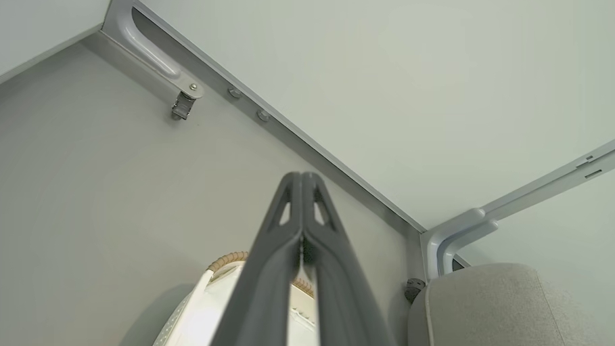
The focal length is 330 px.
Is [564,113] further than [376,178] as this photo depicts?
No

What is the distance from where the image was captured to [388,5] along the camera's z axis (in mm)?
588

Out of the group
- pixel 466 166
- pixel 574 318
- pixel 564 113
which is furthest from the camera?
pixel 466 166

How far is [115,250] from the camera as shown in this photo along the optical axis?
468 mm

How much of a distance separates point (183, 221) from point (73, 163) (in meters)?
0.19

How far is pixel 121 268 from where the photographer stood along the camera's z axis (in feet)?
1.51

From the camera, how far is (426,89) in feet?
2.23

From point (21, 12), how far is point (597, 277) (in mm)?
1419

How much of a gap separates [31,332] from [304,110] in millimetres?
607

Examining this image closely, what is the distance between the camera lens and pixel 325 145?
816mm

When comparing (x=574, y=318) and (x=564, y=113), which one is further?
(x=564, y=113)

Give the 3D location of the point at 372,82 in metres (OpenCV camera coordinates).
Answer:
(0.136, -0.190, 0.688)

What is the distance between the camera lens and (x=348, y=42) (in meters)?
0.64

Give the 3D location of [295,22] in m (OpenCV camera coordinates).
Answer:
(-0.021, -0.292, 0.631)

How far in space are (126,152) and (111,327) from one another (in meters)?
0.28

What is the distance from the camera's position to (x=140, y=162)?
0.56 metres

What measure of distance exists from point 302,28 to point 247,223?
395 mm

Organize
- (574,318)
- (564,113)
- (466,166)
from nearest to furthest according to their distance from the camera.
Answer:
1. (574,318)
2. (564,113)
3. (466,166)

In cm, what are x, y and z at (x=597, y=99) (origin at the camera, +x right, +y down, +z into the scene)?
(56.0, -14.2, 64.0)

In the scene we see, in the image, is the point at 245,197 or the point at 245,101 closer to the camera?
the point at 245,197

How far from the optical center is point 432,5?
0.57 m

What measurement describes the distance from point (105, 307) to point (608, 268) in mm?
1232

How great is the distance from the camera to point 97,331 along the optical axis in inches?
16.00
